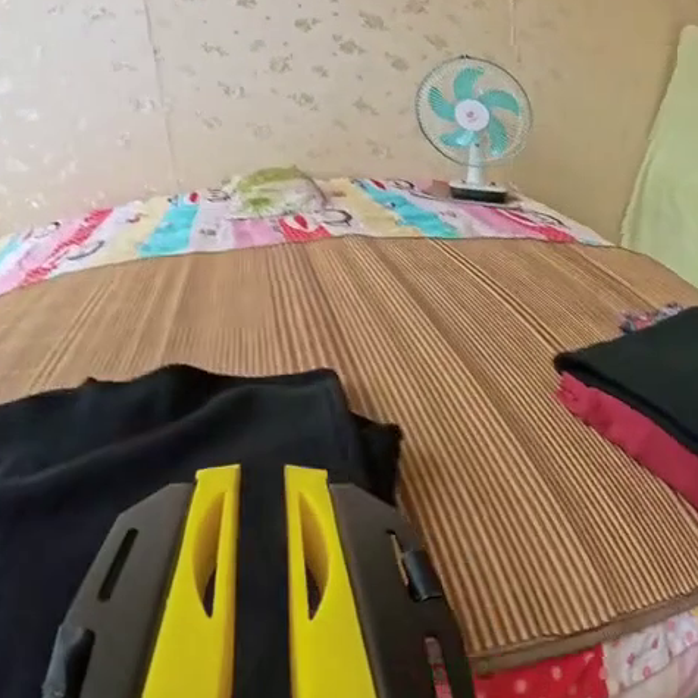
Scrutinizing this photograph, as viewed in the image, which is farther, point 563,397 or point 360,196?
point 360,196

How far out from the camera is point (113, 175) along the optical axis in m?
1.676

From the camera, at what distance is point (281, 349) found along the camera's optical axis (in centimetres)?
59.1

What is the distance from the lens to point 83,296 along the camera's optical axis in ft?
2.622

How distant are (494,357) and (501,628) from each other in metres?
0.414

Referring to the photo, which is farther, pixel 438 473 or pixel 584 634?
pixel 438 473

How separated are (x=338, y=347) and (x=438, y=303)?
251 mm

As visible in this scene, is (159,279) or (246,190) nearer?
(159,279)

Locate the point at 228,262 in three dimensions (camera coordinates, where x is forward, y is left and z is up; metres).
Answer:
(0.947, 0.269, 0.210)

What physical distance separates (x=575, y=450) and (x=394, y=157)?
1.792 metres

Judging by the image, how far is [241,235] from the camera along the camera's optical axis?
3.875ft

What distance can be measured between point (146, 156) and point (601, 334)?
72.36 inches

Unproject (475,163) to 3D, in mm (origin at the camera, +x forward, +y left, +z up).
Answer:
(1729, -552, 804)

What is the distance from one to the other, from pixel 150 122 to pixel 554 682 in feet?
6.972

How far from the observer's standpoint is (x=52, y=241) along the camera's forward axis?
53.70 inches

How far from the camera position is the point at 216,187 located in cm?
182.6

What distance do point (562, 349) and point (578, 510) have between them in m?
0.357

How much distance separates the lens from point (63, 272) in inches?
38.24

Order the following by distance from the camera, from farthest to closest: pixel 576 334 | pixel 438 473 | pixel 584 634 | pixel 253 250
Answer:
pixel 253 250 > pixel 576 334 > pixel 438 473 > pixel 584 634

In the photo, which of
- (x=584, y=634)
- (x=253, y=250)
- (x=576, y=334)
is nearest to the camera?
(x=584, y=634)

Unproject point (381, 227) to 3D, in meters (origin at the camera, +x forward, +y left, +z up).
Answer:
(1.251, -0.103, 0.363)

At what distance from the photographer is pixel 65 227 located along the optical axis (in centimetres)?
155.1

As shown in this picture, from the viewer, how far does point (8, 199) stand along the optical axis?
154.4cm
